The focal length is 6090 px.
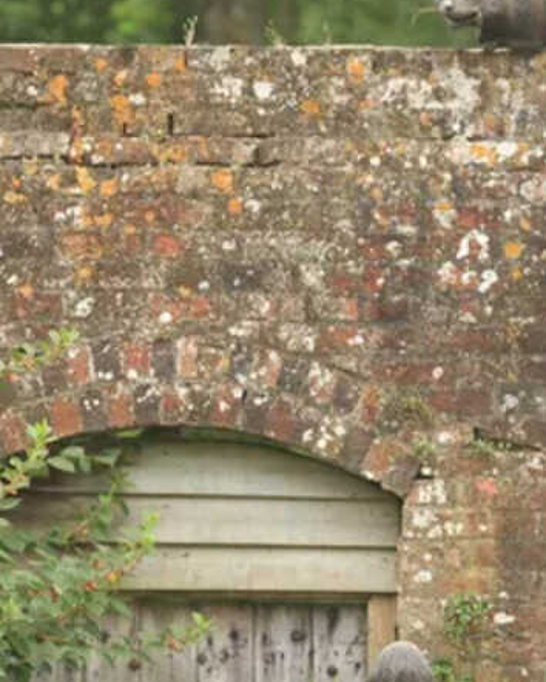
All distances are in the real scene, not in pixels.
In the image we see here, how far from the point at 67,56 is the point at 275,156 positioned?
72 centimetres

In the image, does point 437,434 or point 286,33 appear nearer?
point 437,434

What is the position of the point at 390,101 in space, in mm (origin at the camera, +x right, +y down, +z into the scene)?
(364, -740, 18814)

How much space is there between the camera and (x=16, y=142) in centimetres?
1878

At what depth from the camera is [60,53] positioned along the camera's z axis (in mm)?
18924

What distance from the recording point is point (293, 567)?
62.3ft

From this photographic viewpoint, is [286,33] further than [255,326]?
Yes

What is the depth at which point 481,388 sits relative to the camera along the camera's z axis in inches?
738

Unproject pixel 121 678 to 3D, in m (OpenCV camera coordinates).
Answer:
(-0.48, 1.06, 19.10)

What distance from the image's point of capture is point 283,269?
1873 centimetres

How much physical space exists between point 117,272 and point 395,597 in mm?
1339

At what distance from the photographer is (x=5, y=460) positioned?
18.7m

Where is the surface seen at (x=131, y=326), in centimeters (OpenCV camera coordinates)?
(-43, -4, 1868)

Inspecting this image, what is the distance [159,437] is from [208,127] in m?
0.98

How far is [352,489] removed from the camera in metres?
19.0

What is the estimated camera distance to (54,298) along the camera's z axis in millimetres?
18704

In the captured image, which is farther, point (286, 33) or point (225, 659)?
point (286, 33)

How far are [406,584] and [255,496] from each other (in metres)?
0.61

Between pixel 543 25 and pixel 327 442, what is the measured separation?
1498 mm

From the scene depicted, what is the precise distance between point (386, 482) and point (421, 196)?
0.89 meters

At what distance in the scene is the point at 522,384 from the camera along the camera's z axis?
18.7 m
